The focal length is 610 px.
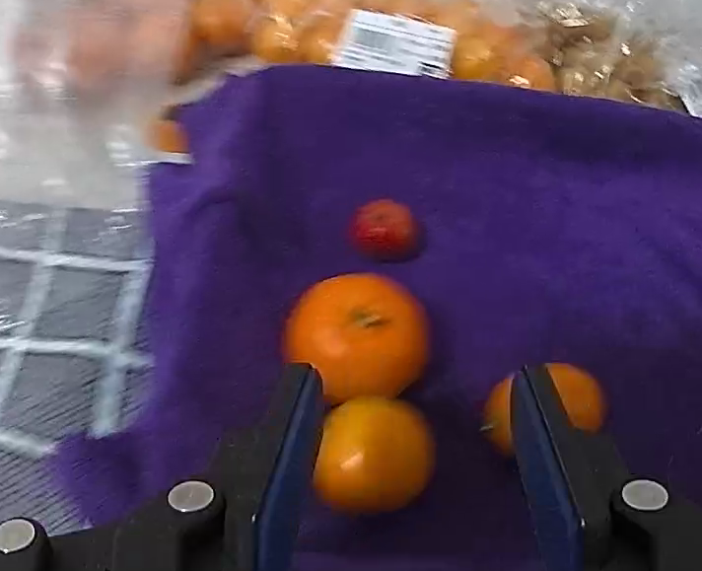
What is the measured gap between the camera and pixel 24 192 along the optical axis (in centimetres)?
23.4

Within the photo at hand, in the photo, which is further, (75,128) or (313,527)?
(75,128)

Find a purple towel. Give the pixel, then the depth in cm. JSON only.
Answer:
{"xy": [575, 174], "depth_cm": 26.8}

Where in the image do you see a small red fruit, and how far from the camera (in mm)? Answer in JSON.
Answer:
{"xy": [383, 227], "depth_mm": 225}

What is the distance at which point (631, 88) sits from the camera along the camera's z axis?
0.938 ft

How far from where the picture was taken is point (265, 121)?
23.8 cm

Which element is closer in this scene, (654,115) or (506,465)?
(506,465)

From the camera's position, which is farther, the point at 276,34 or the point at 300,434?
the point at 276,34

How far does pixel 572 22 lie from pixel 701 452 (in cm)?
24.9

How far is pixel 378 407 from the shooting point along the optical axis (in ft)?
0.548

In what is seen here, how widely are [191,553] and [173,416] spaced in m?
0.089

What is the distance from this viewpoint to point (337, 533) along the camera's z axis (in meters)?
0.165

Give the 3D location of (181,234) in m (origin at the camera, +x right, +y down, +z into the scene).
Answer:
(-0.058, -0.017, 0.201)

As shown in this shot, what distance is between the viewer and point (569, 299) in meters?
0.228

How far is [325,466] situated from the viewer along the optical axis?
0.529 ft

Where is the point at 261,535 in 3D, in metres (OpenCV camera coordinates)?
(-0.013, 0.034, 0.076)

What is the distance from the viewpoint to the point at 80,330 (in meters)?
0.206

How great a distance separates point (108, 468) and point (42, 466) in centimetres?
5.0

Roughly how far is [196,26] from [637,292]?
0.262 meters
